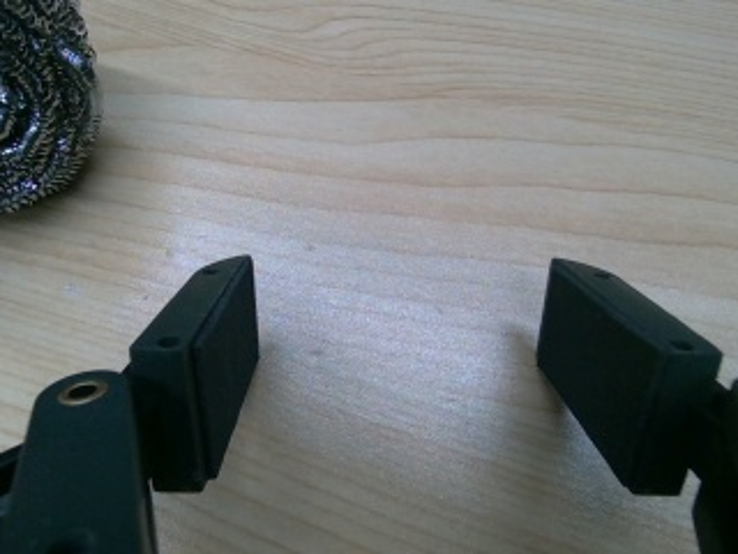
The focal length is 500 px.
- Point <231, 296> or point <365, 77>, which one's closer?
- Point <231, 296>.
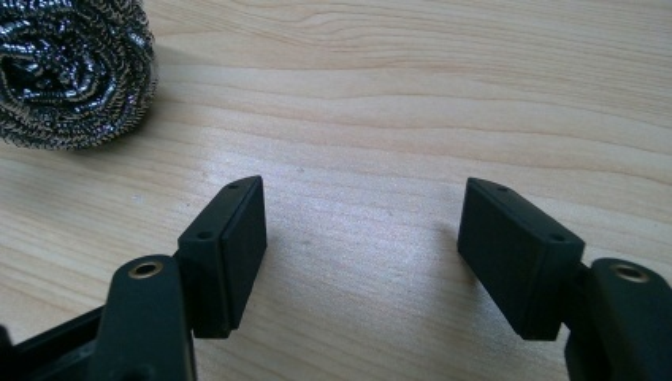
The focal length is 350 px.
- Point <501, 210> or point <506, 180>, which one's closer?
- Point <501, 210>.
